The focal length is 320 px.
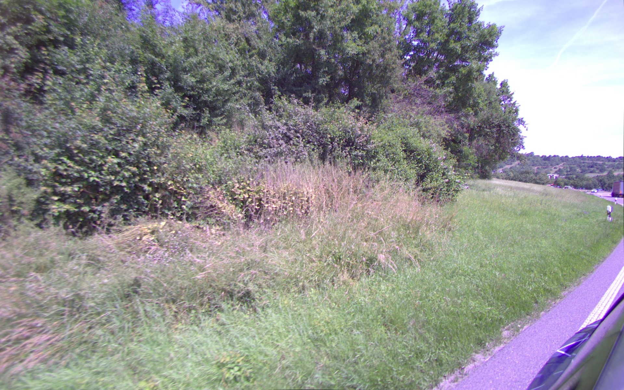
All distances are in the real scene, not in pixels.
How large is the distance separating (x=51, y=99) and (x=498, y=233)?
35.8 feet

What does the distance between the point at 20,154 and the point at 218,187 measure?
116 inches

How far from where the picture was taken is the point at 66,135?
4813 mm

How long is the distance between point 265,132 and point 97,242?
4.95 metres

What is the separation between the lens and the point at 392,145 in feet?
33.3

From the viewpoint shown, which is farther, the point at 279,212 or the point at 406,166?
the point at 406,166

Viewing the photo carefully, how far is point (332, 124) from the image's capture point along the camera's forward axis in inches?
332

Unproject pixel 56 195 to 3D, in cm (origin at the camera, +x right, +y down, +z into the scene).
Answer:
(-380, 7, 488)

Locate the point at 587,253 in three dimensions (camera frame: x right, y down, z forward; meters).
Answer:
(6.44, 1.39, 7.44)

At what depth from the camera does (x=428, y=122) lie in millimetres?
13541

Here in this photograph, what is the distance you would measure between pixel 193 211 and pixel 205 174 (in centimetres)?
90

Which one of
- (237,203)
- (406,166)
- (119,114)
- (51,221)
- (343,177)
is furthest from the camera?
(406,166)

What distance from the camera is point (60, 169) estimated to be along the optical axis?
4630 mm

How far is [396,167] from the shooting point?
398 inches

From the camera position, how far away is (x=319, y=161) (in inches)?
331

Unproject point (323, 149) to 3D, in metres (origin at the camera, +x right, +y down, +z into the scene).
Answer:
(0.40, -1.04, 8.46)

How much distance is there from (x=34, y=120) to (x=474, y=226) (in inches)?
427

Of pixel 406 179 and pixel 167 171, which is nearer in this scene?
pixel 167 171

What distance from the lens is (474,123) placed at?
27.8 meters

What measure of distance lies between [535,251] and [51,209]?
9.46m

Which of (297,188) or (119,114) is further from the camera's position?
(297,188)

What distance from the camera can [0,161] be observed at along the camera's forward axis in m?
4.60

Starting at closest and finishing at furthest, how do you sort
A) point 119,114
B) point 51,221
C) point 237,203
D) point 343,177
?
1. point 51,221
2. point 119,114
3. point 237,203
4. point 343,177
